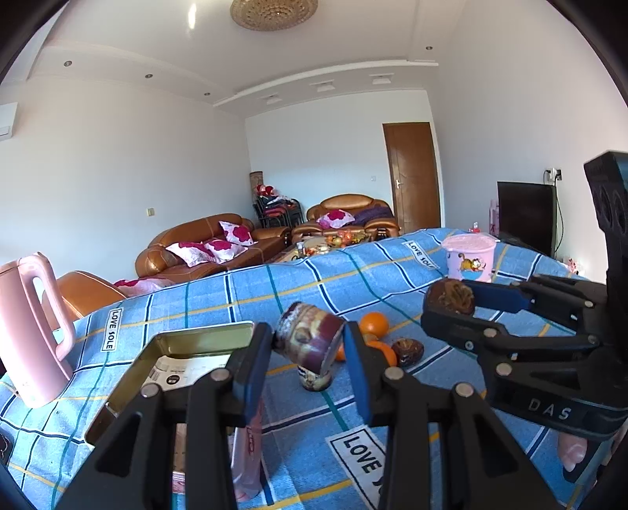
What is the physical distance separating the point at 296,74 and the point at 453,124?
8.181 feet

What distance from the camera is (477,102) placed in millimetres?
1837

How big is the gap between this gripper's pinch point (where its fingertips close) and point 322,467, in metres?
0.113

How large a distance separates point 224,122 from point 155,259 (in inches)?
114.13

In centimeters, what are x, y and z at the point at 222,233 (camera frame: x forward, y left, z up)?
(300.0, 111.0, 46.0)

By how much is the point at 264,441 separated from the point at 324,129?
4516 mm

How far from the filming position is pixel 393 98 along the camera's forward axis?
330.5 centimetres

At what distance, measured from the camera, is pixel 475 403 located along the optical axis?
0.055 meters

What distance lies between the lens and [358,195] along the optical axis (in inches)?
147.98

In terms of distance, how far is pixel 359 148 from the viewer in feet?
12.373

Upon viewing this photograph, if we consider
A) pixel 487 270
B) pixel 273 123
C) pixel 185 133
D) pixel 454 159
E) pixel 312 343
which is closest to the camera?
pixel 312 343

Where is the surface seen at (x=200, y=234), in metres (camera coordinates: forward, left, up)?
(2.681, 1.285, 0.408)

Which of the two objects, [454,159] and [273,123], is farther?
[273,123]

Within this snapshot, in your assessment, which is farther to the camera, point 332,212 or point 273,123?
point 273,123

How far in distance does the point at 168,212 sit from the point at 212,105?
2.158 meters

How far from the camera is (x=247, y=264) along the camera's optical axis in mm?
2475

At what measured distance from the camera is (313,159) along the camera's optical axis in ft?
13.187

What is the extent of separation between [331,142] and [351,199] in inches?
45.60

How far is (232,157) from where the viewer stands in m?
3.752

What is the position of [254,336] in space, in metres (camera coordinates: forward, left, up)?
(0.105, 0.024, -0.031)

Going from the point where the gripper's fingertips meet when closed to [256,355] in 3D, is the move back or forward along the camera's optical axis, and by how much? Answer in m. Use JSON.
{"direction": "back", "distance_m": 0.039}

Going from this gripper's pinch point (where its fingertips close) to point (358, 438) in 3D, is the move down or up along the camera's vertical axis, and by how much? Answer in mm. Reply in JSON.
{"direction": "down", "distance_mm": 103}

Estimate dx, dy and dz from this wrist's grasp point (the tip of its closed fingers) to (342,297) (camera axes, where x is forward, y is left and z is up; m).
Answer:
(0.268, -0.061, -0.014)

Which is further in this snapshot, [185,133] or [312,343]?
[185,133]

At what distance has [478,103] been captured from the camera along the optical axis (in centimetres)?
183.1

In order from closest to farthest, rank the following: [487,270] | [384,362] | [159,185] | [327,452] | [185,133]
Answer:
1. [384,362]
2. [327,452]
3. [487,270]
4. [159,185]
5. [185,133]

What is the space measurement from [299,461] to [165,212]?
3017mm
